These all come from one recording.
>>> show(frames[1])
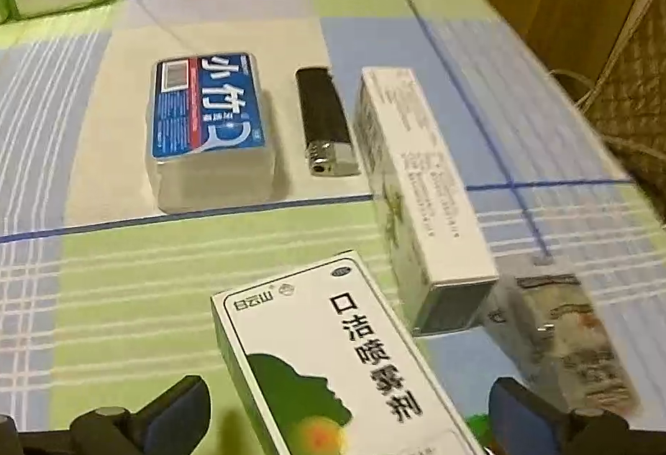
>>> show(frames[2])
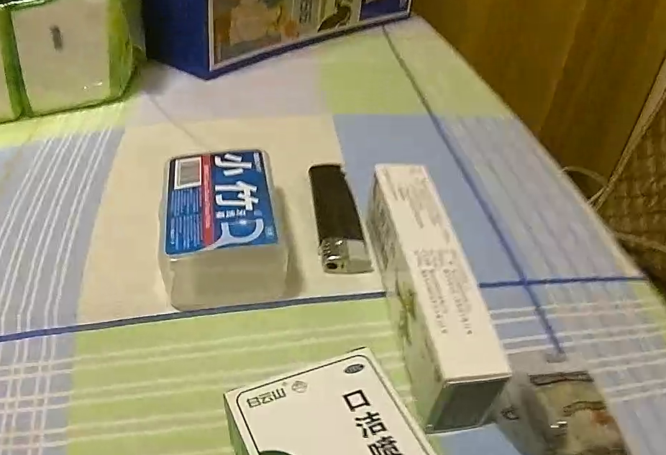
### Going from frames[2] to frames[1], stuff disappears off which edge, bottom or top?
top

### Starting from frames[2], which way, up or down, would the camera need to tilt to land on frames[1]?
down

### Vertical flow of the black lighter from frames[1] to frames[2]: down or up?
down

